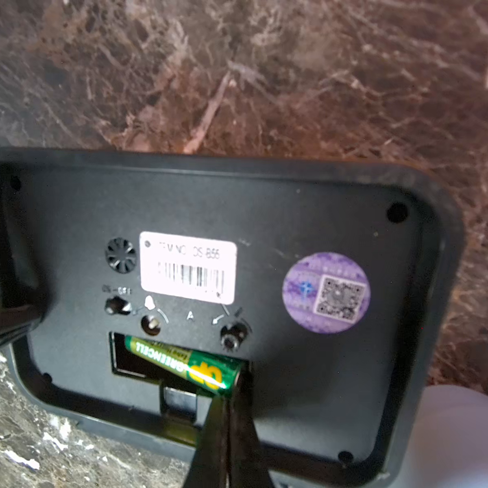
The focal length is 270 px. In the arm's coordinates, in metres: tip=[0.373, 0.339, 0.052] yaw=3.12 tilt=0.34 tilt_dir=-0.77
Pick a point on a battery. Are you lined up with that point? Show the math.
Battery: at (189, 365)
Spot straight below the gripper: (246, 346)
Gap right in the image ≈ -0.012 m
Gap up in the image ≈ 0.015 m, after correcting for the viewing angle (in raw pixels, the point is below the landing spot)
Image right, in the arm's axes = (cos(yaw), sin(yaw)) = (cos(3.12), sin(3.12)) = (-1.000, 0.022)
Image up, in the arm's axes = (-sin(yaw), cos(yaw)) = (-0.022, -1.000)
Move = gap right · image right + gap up · image up = -0.012 · (-1.000, 0.022) + 0.015 · (-0.022, -1.000) = (0.012, -0.015) m
Goal = tip + move = (0.373, 0.339) + (0.012, -0.015) = (0.385, 0.324) m
Distance to move = √(0.012² + (-0.015)²) = 0.019 m
Lined up (within 0.02 m)? 0.019 < 0.02, so yes
